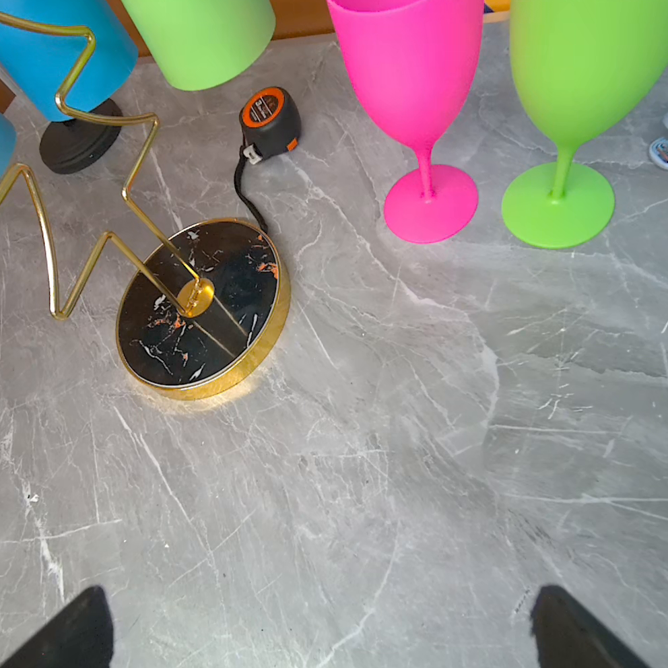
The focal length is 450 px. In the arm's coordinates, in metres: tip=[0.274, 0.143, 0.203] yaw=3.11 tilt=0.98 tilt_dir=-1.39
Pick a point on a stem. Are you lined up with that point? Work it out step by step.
Stem: pixel (425, 153)
Going straight down, the gripper lands at: (427, 611)
Error right in the picture ≈ 0.030 m
Error up in the picture ≈ 0.265 m
Picture right, in the arm's axes = (cos(yaw), sin(yaw)) = (cos(3.11), sin(3.11)) = (-1.000, 0.032)
Picture up, in the arm's axes = (-sin(yaw), cos(yaw)) = (-0.032, -1.000)
Move = error right × picture right + error up × picture up = 0.030 × (-1.000, 0.032) + 0.265 × (-0.032, -1.000) = (-0.038, -0.264) m
Target = tip + move = (0.274, 0.143) + (-0.038, -0.264) = (0.236, -0.121) m
Length of the move = √((-0.038)² + (-0.264)²) = 0.267 m
Lined up (within 0.02 m)? 0.267 ≥ 0.02, so no
